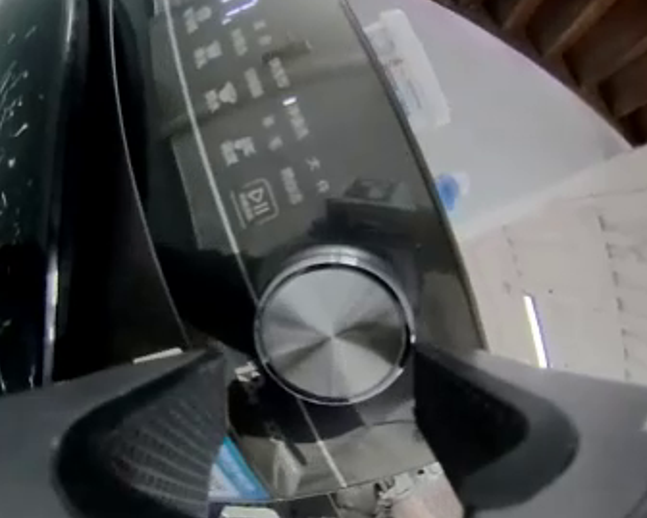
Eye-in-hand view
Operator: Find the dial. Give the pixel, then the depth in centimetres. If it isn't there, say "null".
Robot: (330, 334), 11.4 cm
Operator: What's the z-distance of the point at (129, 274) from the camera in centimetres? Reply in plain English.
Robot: 13.3 cm.
